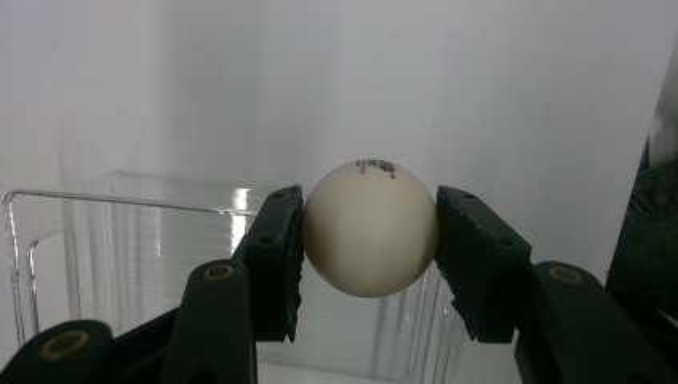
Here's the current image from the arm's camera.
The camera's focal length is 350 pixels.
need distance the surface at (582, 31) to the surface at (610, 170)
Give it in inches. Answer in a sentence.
The straight-line distance between the surface at (582, 31) and the surface at (610, 170) is 3.7 in.
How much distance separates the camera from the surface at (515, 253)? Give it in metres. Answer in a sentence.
From the lens, the surface at (515, 253) is about 0.063 m away.
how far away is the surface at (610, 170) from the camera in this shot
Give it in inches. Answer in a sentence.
Along the camera's viewing axis, the surface at (610, 170) is 9.4 in out.
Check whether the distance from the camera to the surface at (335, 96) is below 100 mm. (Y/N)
N
